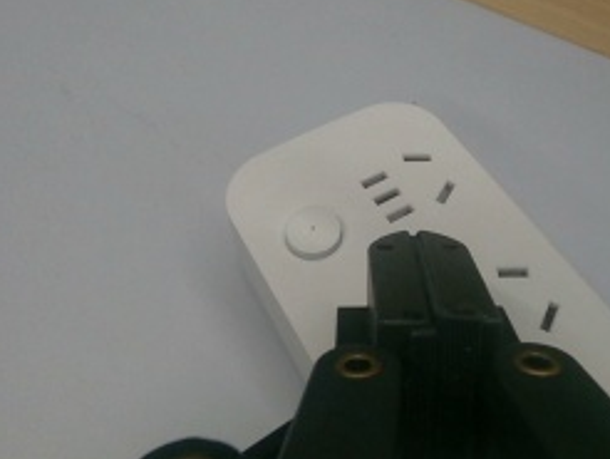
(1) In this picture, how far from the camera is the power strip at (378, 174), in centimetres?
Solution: 15
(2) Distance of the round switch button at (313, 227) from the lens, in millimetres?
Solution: 136
